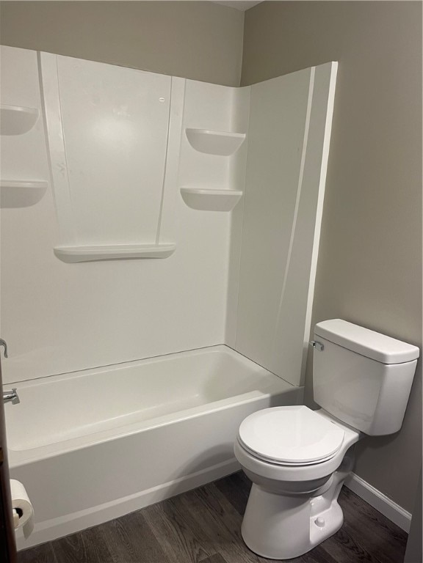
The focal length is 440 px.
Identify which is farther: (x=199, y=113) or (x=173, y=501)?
(x=199, y=113)

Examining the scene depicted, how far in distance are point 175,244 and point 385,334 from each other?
1.29m

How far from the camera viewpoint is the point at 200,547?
6.06 feet

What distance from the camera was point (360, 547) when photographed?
188cm

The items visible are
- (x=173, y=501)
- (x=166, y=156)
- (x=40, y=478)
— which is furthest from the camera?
(x=166, y=156)

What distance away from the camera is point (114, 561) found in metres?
1.76

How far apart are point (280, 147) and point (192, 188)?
22.4 inches

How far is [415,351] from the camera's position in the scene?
1.81 meters

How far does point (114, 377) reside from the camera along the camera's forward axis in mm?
2529

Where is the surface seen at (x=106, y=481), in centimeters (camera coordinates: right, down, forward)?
(-46, 88, 193)

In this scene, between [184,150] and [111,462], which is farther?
[184,150]

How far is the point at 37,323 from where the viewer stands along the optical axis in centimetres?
231

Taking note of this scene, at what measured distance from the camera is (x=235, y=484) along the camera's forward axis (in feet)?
7.36

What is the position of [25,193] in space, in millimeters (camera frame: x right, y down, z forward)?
(-901, -425, 2135)

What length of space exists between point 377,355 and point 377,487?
74 centimetres

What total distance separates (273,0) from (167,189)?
3.89ft

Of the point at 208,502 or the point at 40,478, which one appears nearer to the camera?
the point at 40,478

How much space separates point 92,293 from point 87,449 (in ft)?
2.91

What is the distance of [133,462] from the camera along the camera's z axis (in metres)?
1.97

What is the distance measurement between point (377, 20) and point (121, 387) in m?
2.23

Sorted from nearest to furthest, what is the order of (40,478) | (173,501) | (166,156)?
(40,478)
(173,501)
(166,156)

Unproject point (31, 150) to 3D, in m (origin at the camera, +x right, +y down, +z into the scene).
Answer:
(-0.87, -0.63, 2.13)

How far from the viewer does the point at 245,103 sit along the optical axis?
2633 mm
